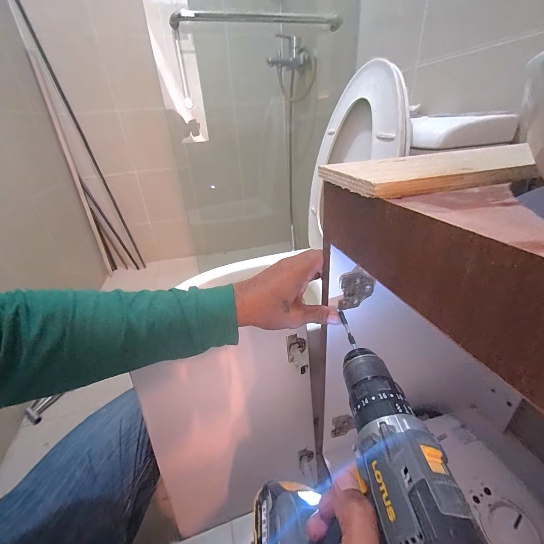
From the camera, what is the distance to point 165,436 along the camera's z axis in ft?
1.726

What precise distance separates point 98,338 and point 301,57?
1.288m

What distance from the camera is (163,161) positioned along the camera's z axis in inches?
60.72

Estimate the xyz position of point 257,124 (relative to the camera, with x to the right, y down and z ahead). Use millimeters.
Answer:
(-76, -768, 1418)

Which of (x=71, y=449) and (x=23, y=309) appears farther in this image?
(x=71, y=449)

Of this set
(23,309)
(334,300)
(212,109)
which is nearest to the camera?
(23,309)

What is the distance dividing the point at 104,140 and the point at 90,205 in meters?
0.357

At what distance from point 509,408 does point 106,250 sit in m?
1.864

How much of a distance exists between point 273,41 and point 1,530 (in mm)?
1487

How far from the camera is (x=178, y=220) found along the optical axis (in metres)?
1.725

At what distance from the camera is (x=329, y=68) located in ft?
3.491

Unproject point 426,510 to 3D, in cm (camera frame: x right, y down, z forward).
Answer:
(8.9, 13.6, 15.6)

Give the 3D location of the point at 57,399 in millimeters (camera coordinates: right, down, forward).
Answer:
(-673, 401, 856)

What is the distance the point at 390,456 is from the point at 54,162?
1.727 meters

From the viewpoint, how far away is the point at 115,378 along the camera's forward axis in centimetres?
92.1

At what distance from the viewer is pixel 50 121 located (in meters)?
1.248

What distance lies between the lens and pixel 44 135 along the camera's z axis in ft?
4.096

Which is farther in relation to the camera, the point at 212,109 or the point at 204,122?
the point at 204,122

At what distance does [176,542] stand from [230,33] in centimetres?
161.7

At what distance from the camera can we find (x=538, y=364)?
0.127m

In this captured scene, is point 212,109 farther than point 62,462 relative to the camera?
Yes

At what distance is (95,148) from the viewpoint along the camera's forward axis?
142.0 cm

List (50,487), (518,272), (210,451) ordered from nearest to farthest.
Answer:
(518,272)
(50,487)
(210,451)
